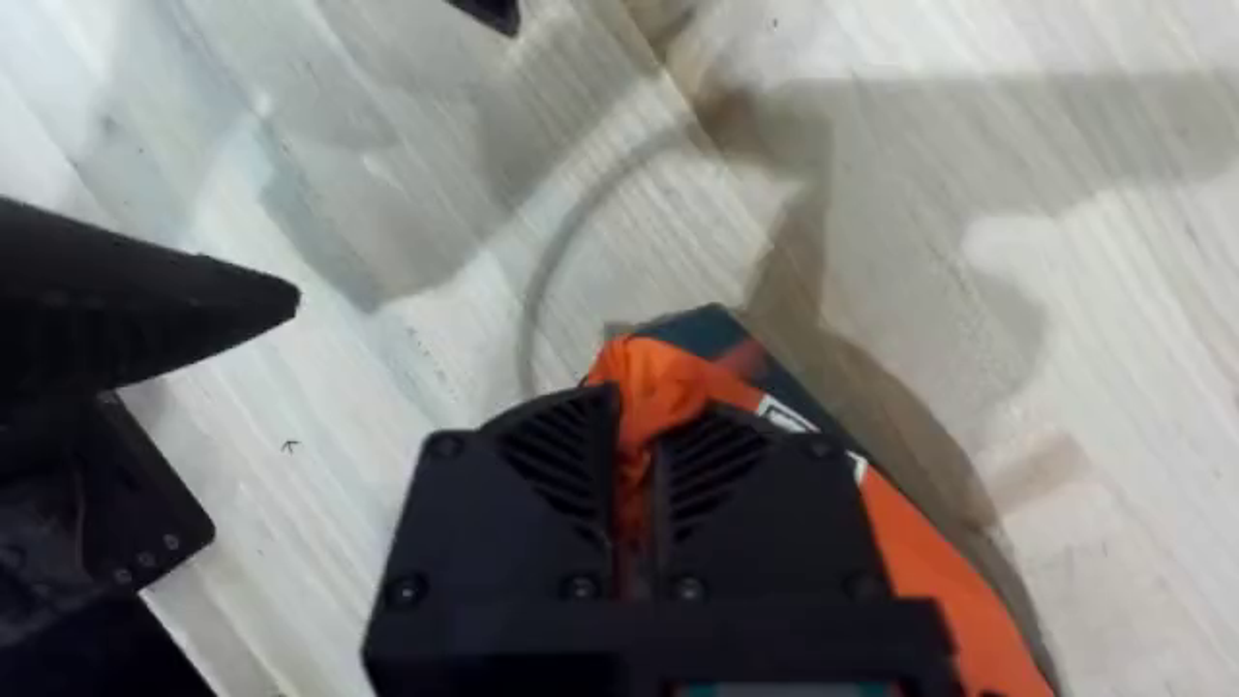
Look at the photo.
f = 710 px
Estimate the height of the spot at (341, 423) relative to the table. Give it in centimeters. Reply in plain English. Relative to the table, the height of the spot at (341, 423) is 0.0cm.
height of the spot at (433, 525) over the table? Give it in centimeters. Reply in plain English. Relative to the table, the height of the spot at (433, 525) is 15.1cm.
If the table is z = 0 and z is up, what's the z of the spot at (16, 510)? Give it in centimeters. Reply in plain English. Measured up from the table, the spot at (16, 510) is at 2.5cm.
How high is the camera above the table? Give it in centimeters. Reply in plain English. The lens's height over the table is 24.4cm.
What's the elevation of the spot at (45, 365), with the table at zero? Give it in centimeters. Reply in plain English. Measured up from the table, the spot at (45, 365) is at 13.0cm.
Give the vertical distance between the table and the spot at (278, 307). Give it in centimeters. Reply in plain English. Relative to the table, the height of the spot at (278, 307) is 9.3cm.
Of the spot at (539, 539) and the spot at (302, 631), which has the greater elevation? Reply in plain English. Of the spot at (539, 539) and the spot at (302, 631), the spot at (539, 539) is higher.
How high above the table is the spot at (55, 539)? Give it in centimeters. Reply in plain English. Measured up from the table, the spot at (55, 539) is at 1.9cm.
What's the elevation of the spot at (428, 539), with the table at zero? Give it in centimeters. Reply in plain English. The spot at (428, 539) is 15.4cm above the table.
